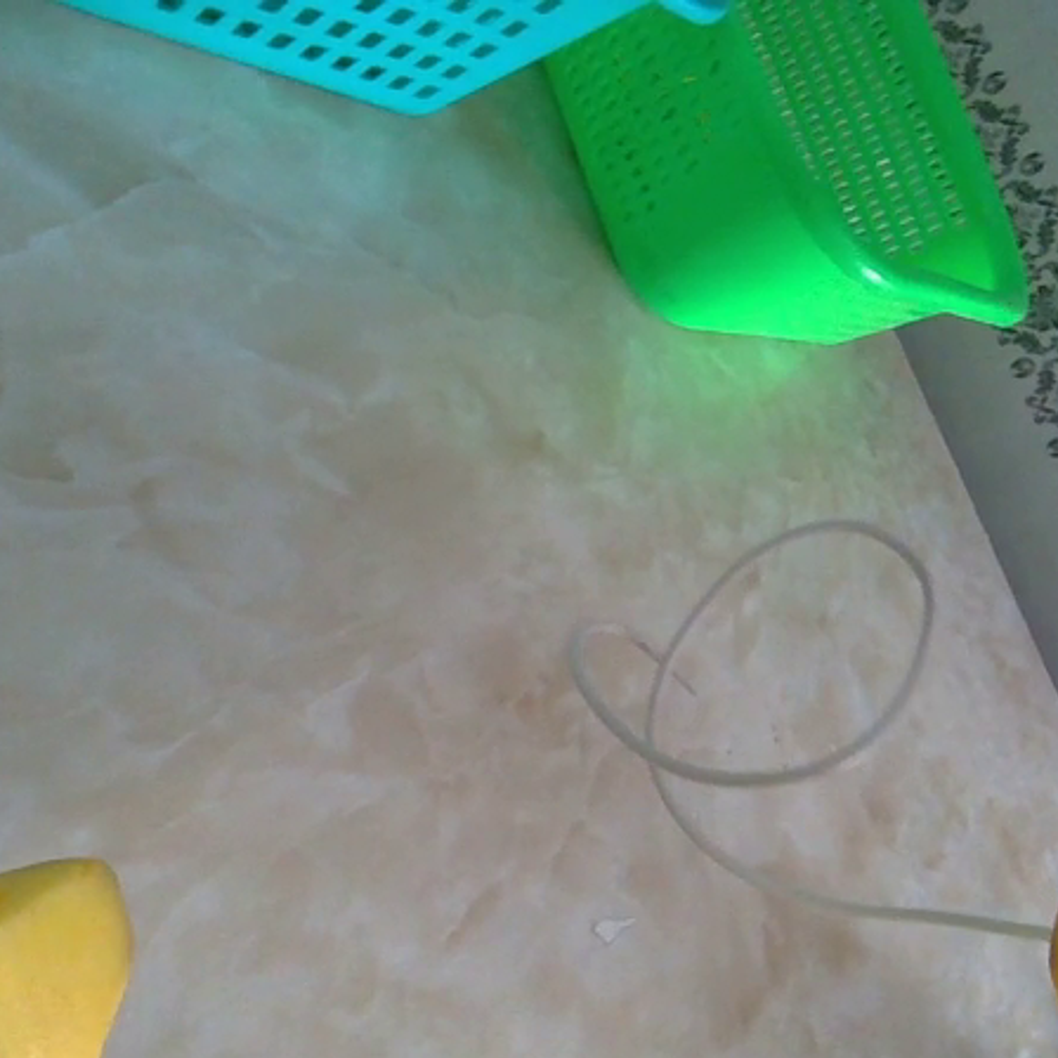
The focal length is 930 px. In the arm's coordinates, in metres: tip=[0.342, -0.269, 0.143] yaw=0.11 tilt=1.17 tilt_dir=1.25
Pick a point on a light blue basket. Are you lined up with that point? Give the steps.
Light blue basket: pixel (412, 57)
Where the gripper would land if lowered vertically: (107, 1002)
Gap right in the picture ~ 0.004 m
Gap up in the picture ~ 0.256 m
Picture right, in the arm's axes = (cos(yaw), sin(yaw)) = (cos(0.11), sin(0.11)) = (0.994, 0.110)
Picture up, in the arm's axes = (-sin(yaw), cos(yaw)) = (-0.110, 0.994)
Move = gap right * picture right + gap up * picture up = 0.004 * (0.994, 0.110) + 0.256 * (-0.110, 0.994) = (-0.024, 0.255) m
Target = tip + move = (0.342, -0.269) + (-0.024, 0.255) = (0.318, -0.014) m
Distance to move = sqrt((-0.024)**2 + 0.255**2) = 0.256 m
Lined up (within 0.02 m)? 0.256 >= 0.02, so no
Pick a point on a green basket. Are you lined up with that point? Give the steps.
Green basket: pixel (782, 164)
Where the gripper would land if lowered vertically: (107, 1002)
Gap right in the picture ~ 0.103 m
Gap up in the picture ~ 0.243 m
Picture right, in the arm's axes = (cos(yaw), sin(yaw)) = (cos(0.11), sin(0.11)) = (0.994, 0.110)
Picture up, in the arm's axes = (-sin(yaw), cos(yaw)) = (-0.110, 0.994)
Move = gap right * picture right + gap up * picture up = 0.103 * (0.994, 0.110) + 0.243 * (-0.110, 0.994) = (0.076, 0.253) m
Target = tip + move = (0.342, -0.269) + (0.076, 0.253) = (0.418, -0.016) m
Distance to move = sqrt(0.076**2 + 0.253**2) = 0.264 m
Lined up (within 0.02 m)? 0.264 >= 0.02, so no
